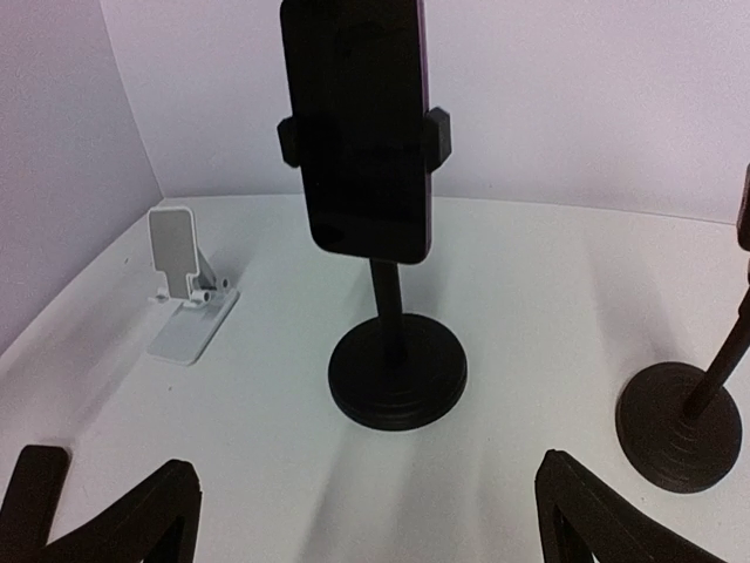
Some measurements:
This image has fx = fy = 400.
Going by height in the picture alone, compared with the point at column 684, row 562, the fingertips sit higher.
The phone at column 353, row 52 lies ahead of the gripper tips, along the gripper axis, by 5.0 inches.
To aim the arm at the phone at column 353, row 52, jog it 0.2 inches to the left and 4.3 inches up.
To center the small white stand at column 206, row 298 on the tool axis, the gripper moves 6.1 inches to the left and 3.7 inches down.
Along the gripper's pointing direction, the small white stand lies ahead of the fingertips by 10.8 inches.
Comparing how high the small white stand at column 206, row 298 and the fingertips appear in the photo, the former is higher.
